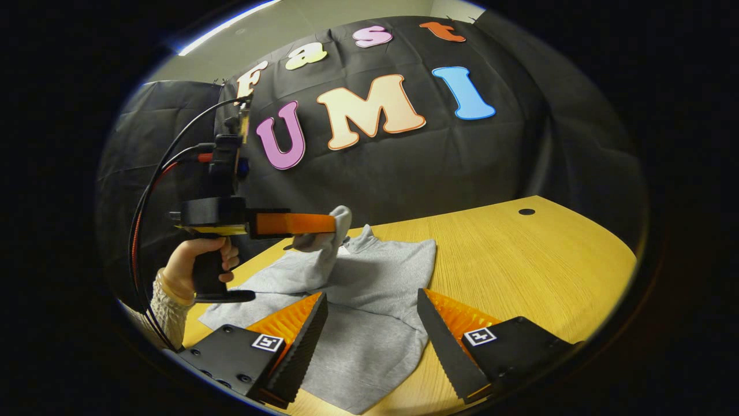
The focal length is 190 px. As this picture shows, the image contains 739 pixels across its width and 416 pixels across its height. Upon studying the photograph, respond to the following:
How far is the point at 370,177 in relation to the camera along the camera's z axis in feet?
2.204

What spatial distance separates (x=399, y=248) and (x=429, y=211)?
284 millimetres

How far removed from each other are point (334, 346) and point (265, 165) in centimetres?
86.4

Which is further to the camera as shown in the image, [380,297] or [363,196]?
[363,196]

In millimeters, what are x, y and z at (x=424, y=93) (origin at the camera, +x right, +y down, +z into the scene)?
(204, -509, 537)

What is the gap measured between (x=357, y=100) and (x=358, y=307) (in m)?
0.730

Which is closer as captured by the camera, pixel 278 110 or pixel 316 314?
pixel 316 314

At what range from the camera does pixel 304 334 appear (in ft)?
0.264

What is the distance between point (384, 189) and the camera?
2.223ft

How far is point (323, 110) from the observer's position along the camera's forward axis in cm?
61.9

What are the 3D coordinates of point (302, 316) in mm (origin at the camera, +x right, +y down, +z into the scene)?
(-46, 80, 102)

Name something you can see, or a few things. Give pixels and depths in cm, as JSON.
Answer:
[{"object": "garment", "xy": [369, 301], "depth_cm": 26.9}, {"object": "bench", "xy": [519, 260], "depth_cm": 24.6}]

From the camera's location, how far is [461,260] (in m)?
0.323

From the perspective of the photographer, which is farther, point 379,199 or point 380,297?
point 379,199

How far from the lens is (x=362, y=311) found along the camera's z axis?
0.257 meters

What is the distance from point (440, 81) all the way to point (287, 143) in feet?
2.334

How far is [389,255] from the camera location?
0.421 m

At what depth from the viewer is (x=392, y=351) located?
16.3cm
